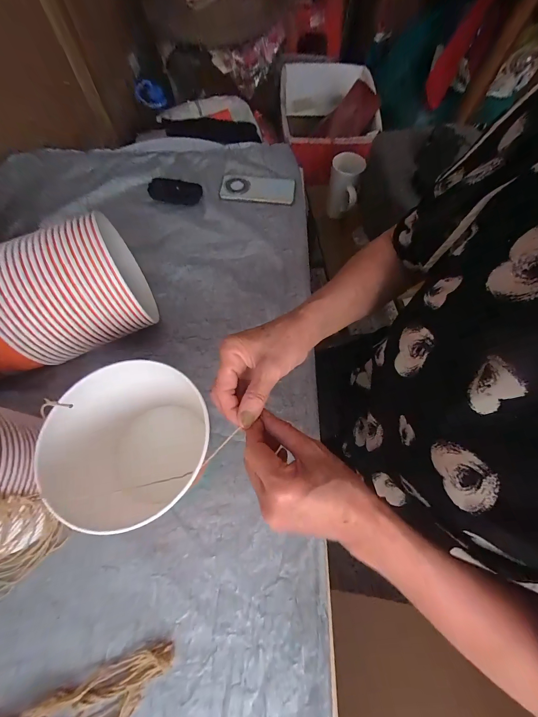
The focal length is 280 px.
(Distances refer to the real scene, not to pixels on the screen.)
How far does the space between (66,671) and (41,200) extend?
0.796 m

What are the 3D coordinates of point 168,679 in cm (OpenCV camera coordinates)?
(-11.0, 35.0, 30.7)

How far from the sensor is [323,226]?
31.27 inches

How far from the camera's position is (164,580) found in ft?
1.112

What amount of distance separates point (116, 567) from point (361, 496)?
318mm

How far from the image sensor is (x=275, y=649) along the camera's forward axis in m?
0.318

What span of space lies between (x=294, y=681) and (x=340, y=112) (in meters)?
1.813

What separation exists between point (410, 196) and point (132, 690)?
104.2 cm

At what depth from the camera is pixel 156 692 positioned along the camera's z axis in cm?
30.3

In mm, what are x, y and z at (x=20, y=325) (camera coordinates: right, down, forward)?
(-309, -42, 350)

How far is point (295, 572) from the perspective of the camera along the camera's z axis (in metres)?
0.348

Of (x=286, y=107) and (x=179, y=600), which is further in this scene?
(x=286, y=107)

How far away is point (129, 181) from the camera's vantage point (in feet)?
1.978

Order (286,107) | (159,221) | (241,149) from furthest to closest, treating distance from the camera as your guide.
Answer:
(286,107) > (241,149) > (159,221)

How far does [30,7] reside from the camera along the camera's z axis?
2.024ft

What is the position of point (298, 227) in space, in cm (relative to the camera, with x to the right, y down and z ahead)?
(6.1, -27.1, 58.1)

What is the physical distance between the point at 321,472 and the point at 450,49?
6.515ft

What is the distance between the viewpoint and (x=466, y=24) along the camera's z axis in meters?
1.211

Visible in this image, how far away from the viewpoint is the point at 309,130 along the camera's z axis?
1.348m

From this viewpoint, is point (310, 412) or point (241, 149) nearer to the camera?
point (310, 412)

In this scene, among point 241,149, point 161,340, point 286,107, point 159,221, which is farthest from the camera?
point 286,107

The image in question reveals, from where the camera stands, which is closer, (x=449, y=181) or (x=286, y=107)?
(x=449, y=181)

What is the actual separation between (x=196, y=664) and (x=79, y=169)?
894 millimetres
